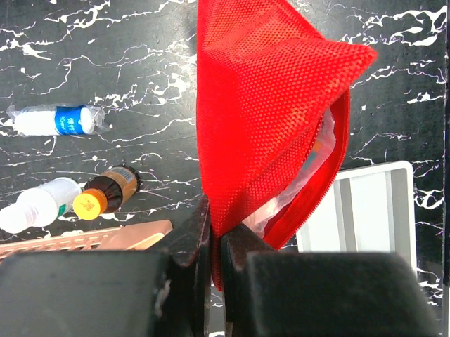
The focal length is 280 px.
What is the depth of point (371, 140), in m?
0.345
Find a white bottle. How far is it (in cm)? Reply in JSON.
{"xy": [38, 206], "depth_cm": 29.8}
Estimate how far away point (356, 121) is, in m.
0.340
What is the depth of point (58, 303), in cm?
3.0
